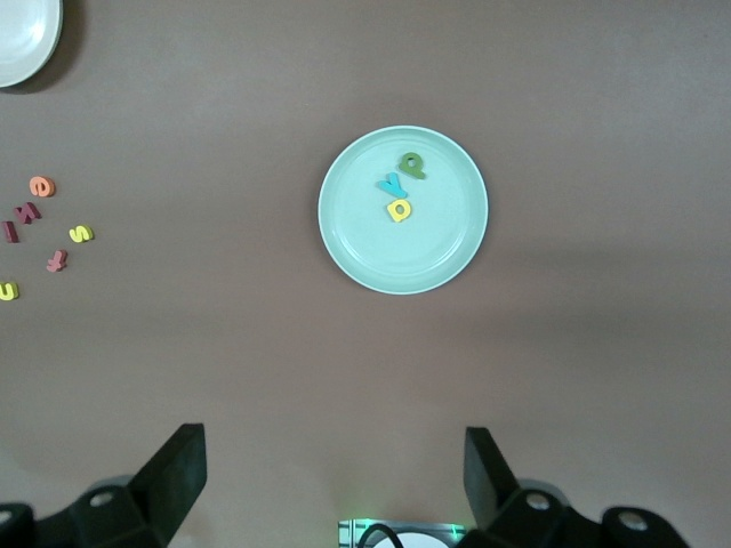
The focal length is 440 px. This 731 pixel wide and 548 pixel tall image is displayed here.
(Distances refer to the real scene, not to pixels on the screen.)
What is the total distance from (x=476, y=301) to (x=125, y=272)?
18.32 inches

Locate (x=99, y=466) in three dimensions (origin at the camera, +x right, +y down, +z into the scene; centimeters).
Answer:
(-41.3, 29.3, 67.3)

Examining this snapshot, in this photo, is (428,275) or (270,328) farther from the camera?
(270,328)

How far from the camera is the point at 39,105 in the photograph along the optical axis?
1.742ft

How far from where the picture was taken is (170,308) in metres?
0.596

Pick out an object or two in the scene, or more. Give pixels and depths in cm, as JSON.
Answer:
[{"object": "green plate", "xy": [446, 244], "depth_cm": 54.9}]

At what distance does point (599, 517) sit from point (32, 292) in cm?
86.5

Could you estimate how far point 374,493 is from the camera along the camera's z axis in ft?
2.156

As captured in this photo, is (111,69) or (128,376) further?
(128,376)

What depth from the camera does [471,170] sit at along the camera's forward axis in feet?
1.669

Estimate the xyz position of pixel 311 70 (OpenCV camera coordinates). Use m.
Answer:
(-0.066, -0.236, 0.505)

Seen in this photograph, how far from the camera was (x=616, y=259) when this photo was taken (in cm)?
54.5

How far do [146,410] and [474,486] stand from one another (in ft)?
2.081

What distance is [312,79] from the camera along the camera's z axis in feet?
1.665

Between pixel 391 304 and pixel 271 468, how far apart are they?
1.036 ft

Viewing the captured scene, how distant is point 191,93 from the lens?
518mm

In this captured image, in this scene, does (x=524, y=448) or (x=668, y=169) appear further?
(x=524, y=448)

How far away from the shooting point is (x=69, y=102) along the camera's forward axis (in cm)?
52.8
